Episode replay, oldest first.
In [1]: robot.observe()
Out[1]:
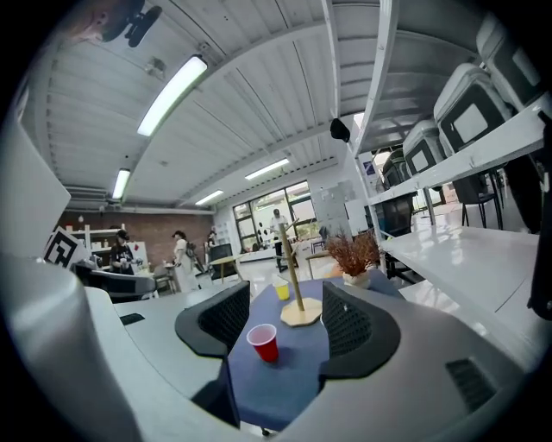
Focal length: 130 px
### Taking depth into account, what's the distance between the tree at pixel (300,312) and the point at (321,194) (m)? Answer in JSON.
{"answer_m": 3.74}

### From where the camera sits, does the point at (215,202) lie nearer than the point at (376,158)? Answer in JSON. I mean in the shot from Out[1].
{"answer": false}

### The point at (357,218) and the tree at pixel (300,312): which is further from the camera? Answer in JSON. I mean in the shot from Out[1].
{"answer": "point at (357,218)"}

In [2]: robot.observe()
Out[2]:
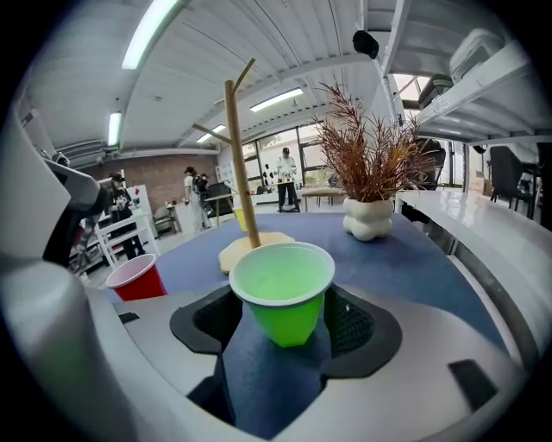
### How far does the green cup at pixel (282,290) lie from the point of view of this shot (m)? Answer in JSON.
{"answer_m": 0.10}

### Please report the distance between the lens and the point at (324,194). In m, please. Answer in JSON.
{"answer_m": 0.89}

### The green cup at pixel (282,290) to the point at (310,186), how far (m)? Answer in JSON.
{"answer_m": 4.22}

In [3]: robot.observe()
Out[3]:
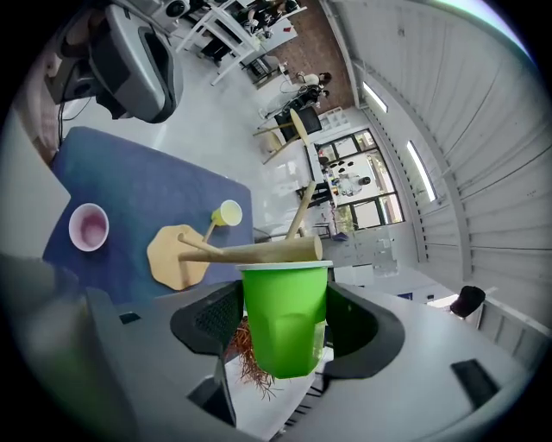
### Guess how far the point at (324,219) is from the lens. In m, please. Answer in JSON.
{"answer_m": 3.58}

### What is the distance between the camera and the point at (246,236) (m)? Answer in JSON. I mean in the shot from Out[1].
{"answer_m": 4.75}

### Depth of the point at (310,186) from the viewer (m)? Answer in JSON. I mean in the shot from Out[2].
{"answer_m": 4.06}

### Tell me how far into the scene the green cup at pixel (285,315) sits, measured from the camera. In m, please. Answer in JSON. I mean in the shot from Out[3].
{"answer_m": 0.06}

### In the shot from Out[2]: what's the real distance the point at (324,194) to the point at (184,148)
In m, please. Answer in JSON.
{"answer_m": 5.29}

